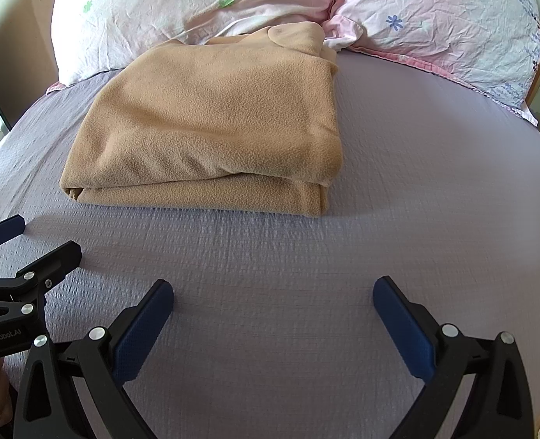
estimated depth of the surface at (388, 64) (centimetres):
27
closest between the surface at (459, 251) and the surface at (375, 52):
surface at (459, 251)
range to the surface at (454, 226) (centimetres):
12
